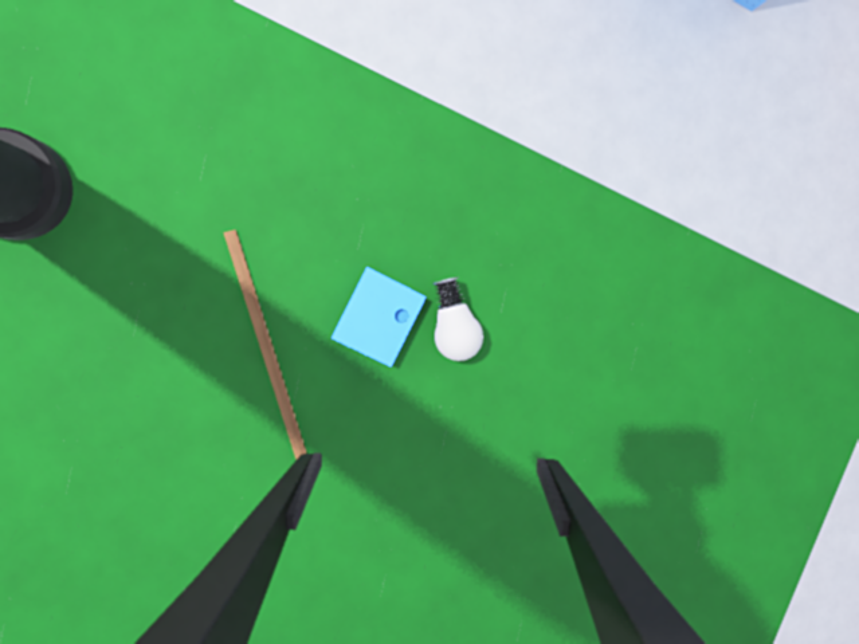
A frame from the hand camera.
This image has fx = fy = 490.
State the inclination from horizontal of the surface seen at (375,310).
0 deg

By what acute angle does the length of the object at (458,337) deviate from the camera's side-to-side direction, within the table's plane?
76 deg

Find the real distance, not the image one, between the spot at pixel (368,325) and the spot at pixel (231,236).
14.7cm

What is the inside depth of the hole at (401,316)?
0.8cm

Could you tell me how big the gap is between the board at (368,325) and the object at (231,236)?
5.5cm

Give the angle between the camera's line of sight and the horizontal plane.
82 deg

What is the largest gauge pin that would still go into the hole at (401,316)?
1.3cm

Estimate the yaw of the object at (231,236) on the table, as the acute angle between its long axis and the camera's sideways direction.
74 deg

